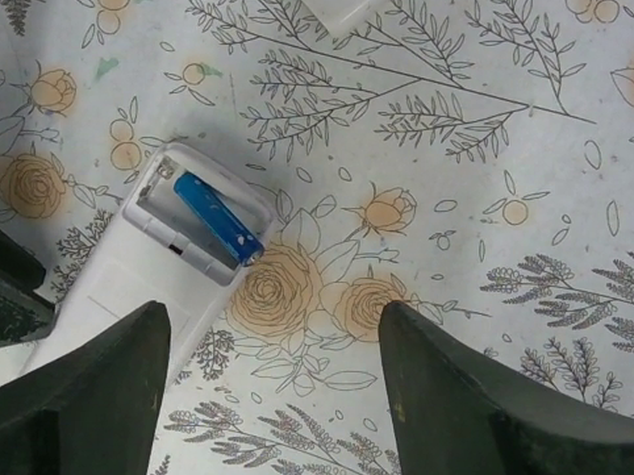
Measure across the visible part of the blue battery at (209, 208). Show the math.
Physical size ≈ 4.1 cm
Endpoints: (181, 176), (256, 260)
Size in pixels = √((256 − 181)² + (260 − 176)²) = 113 px
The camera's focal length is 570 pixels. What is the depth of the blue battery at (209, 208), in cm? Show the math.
Distance = focal length × physical size ÷ size in pixels = 570 × 4.1 ÷ 113 = 20.7 cm
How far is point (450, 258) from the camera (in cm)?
21.8
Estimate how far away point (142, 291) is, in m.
0.216
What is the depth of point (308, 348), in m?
0.230
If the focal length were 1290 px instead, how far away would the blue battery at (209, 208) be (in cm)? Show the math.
Distance = focal length × physical size ÷ size in pixels = 1290 × 4.1 ÷ 113 = 46.8 cm
